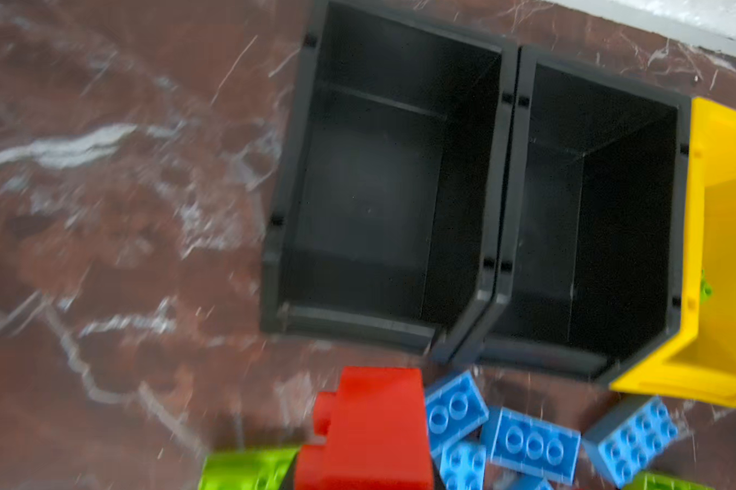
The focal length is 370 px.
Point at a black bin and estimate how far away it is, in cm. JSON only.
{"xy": [386, 206], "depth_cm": 26.7}
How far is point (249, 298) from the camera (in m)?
0.249
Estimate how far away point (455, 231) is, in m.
0.232
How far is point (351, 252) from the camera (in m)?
0.260
